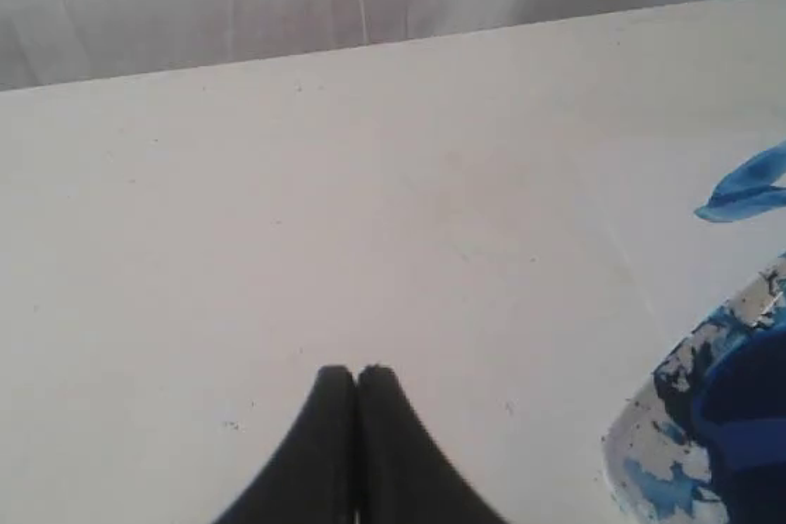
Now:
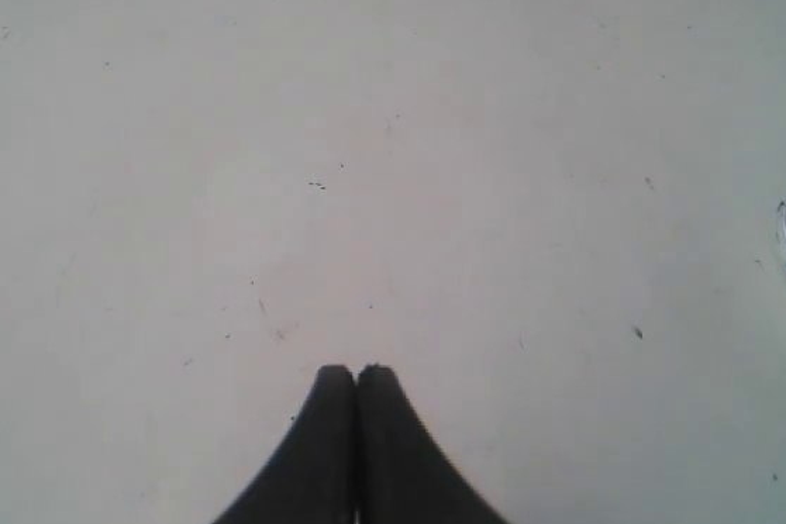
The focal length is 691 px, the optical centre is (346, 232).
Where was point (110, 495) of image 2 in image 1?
out of view
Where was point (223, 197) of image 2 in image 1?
[143, 447]
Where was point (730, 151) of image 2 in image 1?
[568, 380]
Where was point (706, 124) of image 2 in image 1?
[549, 355]
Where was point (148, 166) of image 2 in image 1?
[73, 418]
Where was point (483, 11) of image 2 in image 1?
[369, 248]
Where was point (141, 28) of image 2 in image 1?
[66, 270]
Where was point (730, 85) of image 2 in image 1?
[565, 317]
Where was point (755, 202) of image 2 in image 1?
[589, 428]
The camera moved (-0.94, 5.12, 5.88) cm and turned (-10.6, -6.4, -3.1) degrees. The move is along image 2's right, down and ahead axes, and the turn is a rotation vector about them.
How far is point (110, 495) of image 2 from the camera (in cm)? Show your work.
Same point in image 1: out of view, so can't triangulate
Estimated depth ≈ 22.5 cm
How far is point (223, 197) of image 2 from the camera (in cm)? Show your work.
Same point in image 1: (143, 447)
Lens distortion: small
Without the rotation = (143, 447) rotated by (10.6, 6.4, 3.1) degrees = (223, 301)
Disparity in y = 301 − 197 = 104 px
Pixels from centre = 301 − 232 = 69 px
Depth = (focal length × move down − pixels from centre × move ahead) / disparity = (691 × 5.12 − 69 × 5.88) / 104 = (3537.92 − 405.72) / 104 = 3132.2 / 104 = 30.1 cm
